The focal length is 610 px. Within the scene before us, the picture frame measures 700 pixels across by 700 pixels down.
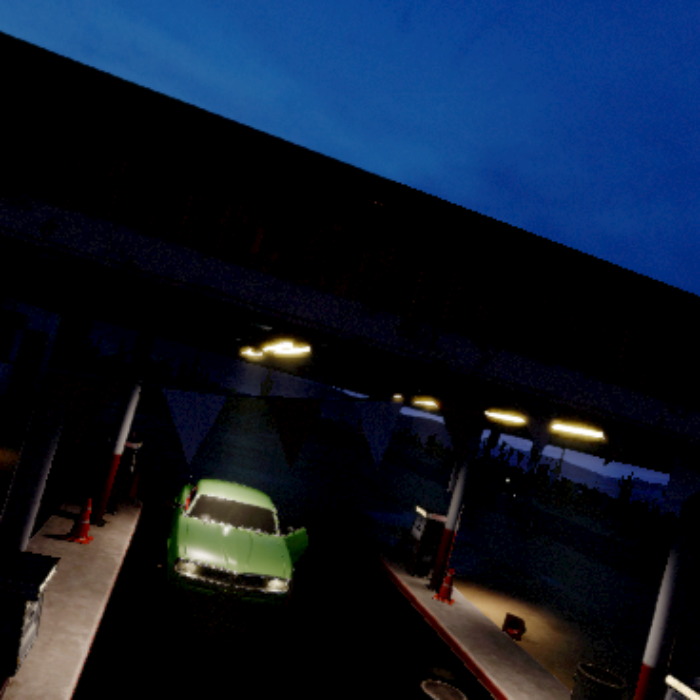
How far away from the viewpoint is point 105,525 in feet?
37.9

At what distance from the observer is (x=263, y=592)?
30.3 feet

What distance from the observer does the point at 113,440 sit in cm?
1156

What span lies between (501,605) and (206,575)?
802 cm

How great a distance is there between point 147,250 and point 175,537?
787 cm

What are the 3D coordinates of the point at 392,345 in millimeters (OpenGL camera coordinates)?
(214, 23, -3052)

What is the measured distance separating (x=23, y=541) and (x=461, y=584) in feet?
39.4

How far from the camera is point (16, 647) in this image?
4553 mm

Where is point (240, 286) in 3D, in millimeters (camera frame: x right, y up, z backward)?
(-514, 298, -2877)

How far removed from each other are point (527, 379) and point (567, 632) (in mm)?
12288

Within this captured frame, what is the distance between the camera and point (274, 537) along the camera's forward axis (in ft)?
35.8

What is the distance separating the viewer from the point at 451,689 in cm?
889

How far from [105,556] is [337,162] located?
9144mm

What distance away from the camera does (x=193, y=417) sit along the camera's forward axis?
3.11m

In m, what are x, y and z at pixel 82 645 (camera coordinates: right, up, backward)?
(-3.08, -3.40, -6.91)

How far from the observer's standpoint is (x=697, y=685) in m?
6.53

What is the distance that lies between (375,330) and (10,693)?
17.8ft

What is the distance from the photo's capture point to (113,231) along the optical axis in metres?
2.75
